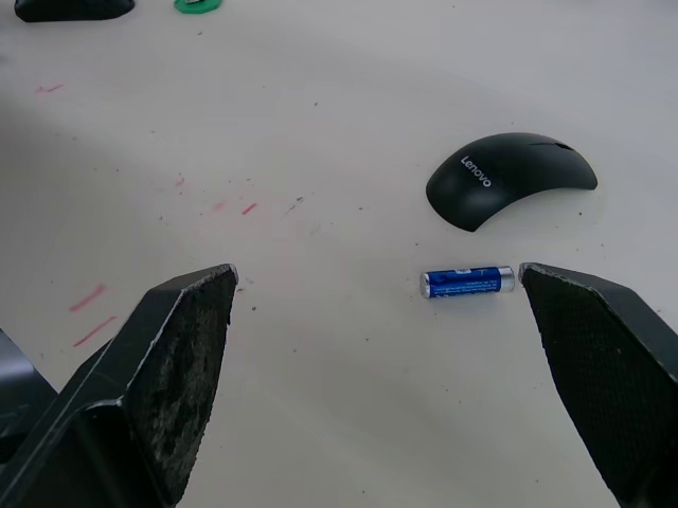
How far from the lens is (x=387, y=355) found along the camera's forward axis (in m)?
0.19

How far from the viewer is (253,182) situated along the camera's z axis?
264mm

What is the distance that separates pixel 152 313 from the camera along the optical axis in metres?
0.07

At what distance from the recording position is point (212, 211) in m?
0.25

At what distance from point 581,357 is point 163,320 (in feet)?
0.24

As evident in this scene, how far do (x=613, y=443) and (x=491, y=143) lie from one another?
0.21 m

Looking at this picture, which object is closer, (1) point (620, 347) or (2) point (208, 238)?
(1) point (620, 347)

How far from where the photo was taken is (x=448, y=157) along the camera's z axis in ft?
0.92

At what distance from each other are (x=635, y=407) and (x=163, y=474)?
2.89 inches

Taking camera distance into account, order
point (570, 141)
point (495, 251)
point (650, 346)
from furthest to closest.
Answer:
point (570, 141) → point (495, 251) → point (650, 346)

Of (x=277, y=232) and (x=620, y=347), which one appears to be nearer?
(x=620, y=347)

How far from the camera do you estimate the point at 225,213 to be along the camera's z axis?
0.25 metres

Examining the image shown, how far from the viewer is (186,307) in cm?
7.1

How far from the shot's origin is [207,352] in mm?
81

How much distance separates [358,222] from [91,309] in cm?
15.1

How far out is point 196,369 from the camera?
0.07 metres

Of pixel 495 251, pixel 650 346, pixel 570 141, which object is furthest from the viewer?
pixel 570 141

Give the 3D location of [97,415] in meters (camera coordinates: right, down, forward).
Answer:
(-0.031, 0.022, 0.054)

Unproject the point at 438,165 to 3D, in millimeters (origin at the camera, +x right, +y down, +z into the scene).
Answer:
(67, -57, 274)

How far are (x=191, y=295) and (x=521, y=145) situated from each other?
233 mm

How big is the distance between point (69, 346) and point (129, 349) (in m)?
0.18

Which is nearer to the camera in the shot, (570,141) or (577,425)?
(577,425)

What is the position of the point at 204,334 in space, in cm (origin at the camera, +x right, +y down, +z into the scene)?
(-2.6, 1.6, 8.0)
